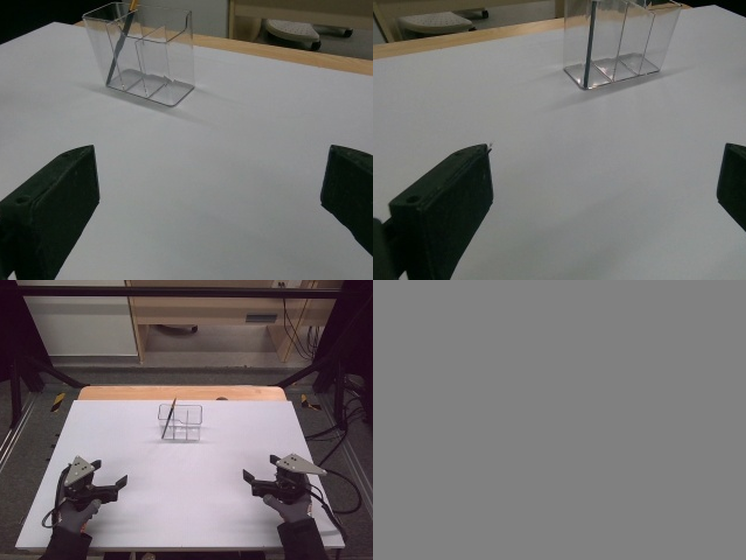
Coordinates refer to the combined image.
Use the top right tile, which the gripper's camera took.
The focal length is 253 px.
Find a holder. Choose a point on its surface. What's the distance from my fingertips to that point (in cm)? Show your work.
Where the fingertips would meet: pixel (601, 154), depth ~ 11.2 cm
Holder: pixel (634, 40), depth ~ 28.8 cm
Ahead = object depth - fingertip depth = 28.8 - 11.2 = 17.6 cm
Right of the fingertips ~ 5.5 cm
Down from the fingertips ~ -12.0 cm
Straight-line distance = sqrt(ahead**2 + right**2 + down**2) = sqrt(17.6**2 + 5.5**2 + (-12.0)**2) = 22.0 cm
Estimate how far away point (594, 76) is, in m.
0.30
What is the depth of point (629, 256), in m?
0.17
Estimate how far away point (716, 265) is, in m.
0.17
